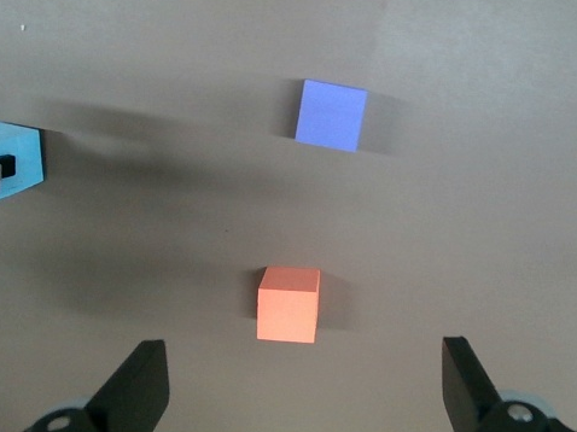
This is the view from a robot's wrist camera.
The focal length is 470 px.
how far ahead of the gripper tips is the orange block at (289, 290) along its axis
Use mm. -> 322 mm
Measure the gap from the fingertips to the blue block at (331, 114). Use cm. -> 30.5 cm
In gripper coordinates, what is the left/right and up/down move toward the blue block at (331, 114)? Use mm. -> right 9 mm, then up 86 mm
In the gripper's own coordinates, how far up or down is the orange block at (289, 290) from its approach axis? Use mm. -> down 98 mm
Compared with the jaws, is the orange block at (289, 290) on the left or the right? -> left
